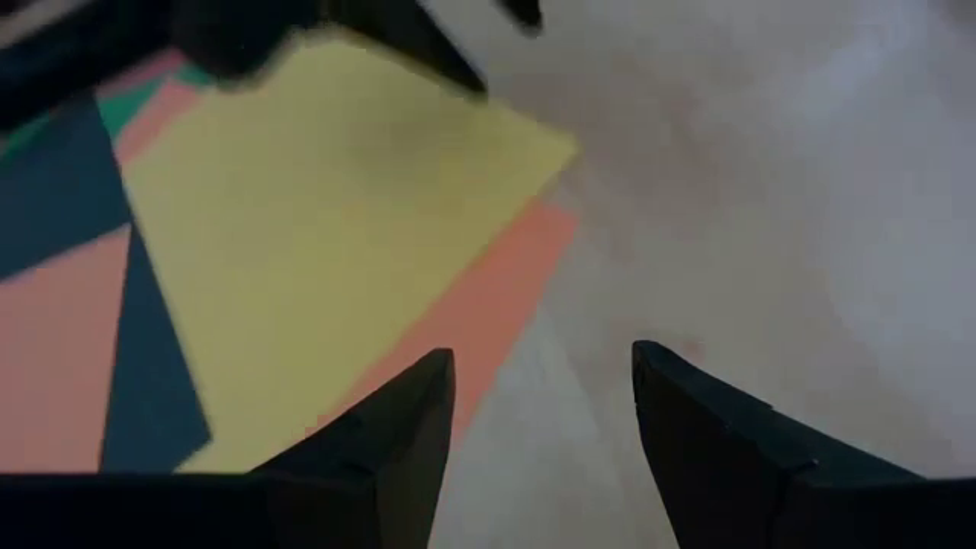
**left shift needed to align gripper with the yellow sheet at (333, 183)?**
Yep.

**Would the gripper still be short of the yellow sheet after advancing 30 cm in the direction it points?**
Nope.

